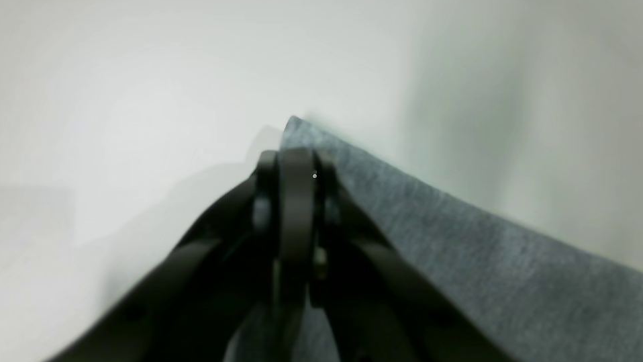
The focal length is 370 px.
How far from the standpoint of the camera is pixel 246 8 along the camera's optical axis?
0.154m

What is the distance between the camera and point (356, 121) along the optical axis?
158 millimetres

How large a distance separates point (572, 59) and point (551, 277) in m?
0.110

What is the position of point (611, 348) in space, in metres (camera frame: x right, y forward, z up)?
(0.134, 0.174, -0.078)

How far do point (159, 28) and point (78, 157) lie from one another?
0.060 metres

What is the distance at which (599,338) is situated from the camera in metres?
0.173

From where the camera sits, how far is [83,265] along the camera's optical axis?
12.3 centimetres

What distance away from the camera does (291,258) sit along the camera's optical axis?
9.1 cm

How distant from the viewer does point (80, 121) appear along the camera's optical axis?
0.130 meters

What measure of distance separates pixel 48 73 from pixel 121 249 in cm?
7.1

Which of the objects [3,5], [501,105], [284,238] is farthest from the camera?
[501,105]

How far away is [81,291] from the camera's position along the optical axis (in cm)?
12.1

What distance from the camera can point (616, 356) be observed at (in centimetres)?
17.5

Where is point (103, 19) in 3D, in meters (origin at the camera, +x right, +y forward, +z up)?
(-0.085, 0.138, 0.063)

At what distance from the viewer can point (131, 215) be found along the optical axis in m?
0.130

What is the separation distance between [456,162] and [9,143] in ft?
0.581

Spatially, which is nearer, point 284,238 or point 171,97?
point 284,238

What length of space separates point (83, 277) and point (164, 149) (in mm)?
54

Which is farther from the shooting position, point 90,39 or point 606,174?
point 606,174

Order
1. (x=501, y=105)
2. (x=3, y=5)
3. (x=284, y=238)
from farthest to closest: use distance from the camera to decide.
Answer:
1. (x=501, y=105)
2. (x=3, y=5)
3. (x=284, y=238)

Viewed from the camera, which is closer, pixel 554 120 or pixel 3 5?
pixel 3 5

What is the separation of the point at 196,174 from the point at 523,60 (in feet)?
0.535

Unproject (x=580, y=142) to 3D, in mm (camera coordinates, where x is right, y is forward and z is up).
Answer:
(126, 187, 18)
